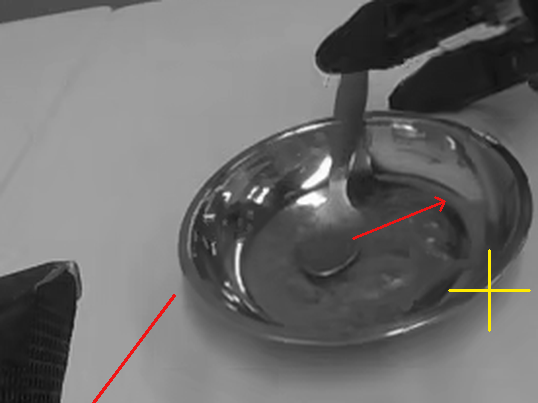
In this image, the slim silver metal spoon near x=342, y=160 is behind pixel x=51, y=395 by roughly 10.0 in.
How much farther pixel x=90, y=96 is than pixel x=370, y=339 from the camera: 9.5 in.
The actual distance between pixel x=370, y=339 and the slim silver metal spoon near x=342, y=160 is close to 4.3 in.
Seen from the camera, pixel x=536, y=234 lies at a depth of 11.8 in.
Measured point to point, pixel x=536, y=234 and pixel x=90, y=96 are 12.0 in apart.
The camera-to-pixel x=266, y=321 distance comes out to 10.9 in.
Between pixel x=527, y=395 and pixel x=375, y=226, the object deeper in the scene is pixel x=375, y=226.
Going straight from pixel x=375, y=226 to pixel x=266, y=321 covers 2.8 in.
